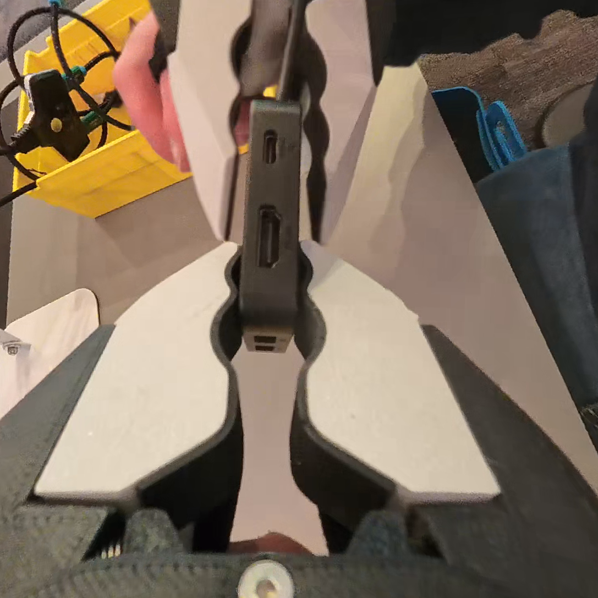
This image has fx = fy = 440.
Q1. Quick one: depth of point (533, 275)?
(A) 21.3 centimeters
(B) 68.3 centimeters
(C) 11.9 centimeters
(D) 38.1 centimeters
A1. D

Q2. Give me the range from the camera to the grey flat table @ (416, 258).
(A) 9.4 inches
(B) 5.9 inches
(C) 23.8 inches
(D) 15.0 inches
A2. D

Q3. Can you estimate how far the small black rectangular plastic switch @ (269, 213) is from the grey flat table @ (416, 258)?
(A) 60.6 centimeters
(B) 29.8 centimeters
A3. B

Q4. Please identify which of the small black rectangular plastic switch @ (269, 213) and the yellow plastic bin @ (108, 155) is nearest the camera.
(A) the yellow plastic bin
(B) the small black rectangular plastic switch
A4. B

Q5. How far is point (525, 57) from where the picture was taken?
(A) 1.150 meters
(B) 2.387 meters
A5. A

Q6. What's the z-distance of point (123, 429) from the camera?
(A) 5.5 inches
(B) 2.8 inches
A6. B

